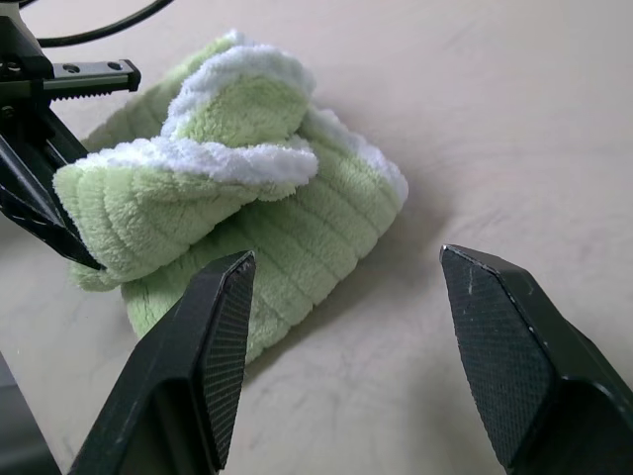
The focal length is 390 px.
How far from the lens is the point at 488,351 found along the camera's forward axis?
0.253ft

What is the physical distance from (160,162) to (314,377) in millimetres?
85

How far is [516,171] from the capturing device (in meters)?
0.162

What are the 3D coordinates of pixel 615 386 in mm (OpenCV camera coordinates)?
(44, 21, 56)

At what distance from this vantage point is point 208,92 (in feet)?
0.385

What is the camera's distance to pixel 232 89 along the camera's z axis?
120 mm

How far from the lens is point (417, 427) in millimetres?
115

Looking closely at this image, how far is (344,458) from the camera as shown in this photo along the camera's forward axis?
118mm

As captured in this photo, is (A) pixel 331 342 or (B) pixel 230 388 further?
(A) pixel 331 342

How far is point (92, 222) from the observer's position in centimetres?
11.6

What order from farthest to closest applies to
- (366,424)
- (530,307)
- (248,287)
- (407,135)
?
(407,135) → (366,424) → (248,287) → (530,307)

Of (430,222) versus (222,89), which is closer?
(222,89)

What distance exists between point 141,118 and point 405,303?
0.486ft

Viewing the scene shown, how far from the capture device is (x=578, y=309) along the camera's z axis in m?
0.123

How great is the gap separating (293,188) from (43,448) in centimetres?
14.2

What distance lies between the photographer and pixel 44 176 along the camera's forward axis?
0.434ft

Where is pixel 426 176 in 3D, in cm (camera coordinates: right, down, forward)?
(5.0, -2.7, 17.1)

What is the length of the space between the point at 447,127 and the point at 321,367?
12.9cm

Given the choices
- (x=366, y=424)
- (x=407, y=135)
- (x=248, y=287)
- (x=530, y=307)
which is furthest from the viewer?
(x=407, y=135)

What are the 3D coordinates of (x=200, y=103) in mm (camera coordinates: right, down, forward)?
(-34, -40, 117)

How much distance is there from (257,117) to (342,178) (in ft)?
0.124

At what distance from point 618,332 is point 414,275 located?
0.063 meters

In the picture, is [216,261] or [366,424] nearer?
[216,261]
